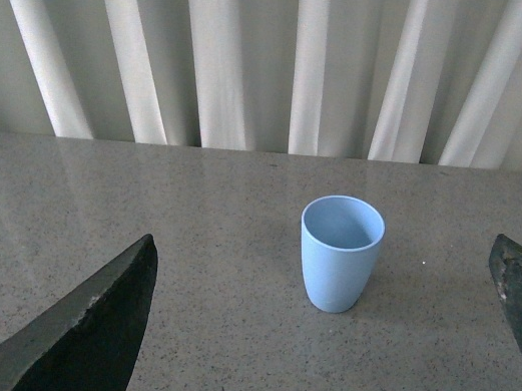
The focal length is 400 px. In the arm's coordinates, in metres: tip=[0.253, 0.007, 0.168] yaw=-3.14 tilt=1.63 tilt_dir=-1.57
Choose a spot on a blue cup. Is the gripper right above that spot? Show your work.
Blue cup: at (340, 252)
Where the gripper would land: below the image
Gap right in the image ≈ 0.046 m
Gap up in the image ≈ 0.196 m
Image right, in the arm's axes = (cos(yaw), sin(yaw)) = (cos(-3.14), sin(-3.14)) = (-1.000, -0.002)
Image up, in the arm's axes = (-sin(yaw), cos(yaw)) = (0.002, -1.000)
Move = gap right × image right + gap up × image up = 0.046 × (-1.000, -0.002) + 0.196 × (0.002, -1.000) = (-0.046, -0.196) m
New position = tip + move = (0.253, 0.007) + (-0.046, -0.196) = (0.207, -0.189) m
Distance to move = √((-0.046)² + (-0.196)²) = 0.201 m
Lined up (within 0.02 m)? 0.201 ≥ 0.02, so no
